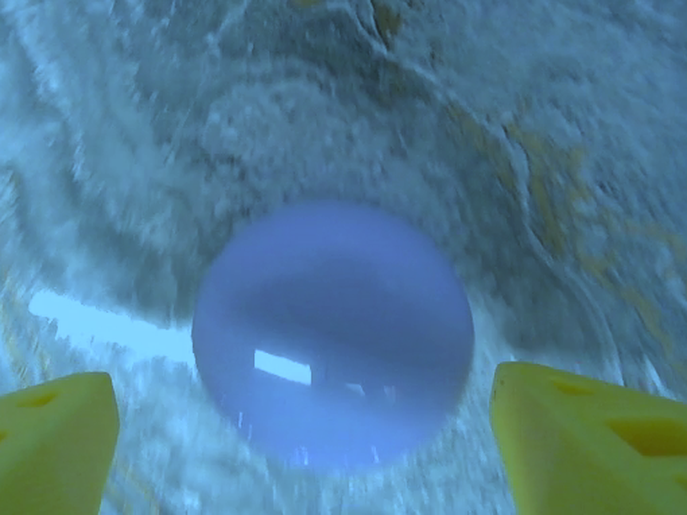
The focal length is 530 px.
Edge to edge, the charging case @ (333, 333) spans 2 inches.
